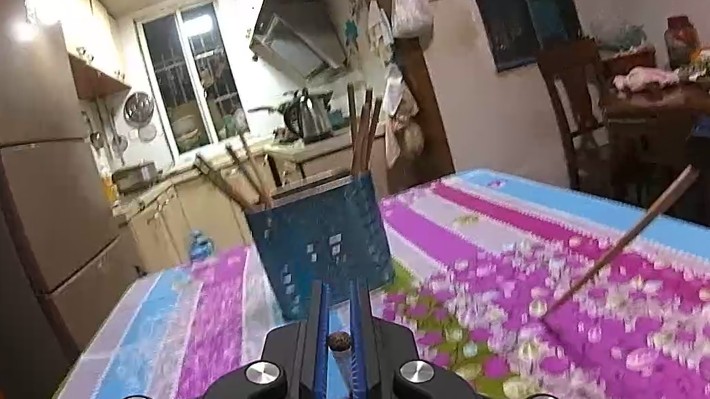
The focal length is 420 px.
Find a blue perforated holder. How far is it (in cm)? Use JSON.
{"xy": [324, 232], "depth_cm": 45.2}
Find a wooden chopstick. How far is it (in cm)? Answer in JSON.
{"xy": [685, 180], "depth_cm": 14.6}
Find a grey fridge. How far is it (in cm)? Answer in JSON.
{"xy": [53, 271], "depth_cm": 80.4}
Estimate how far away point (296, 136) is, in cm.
224.7
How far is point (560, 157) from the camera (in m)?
1.896
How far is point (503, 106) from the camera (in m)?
1.770
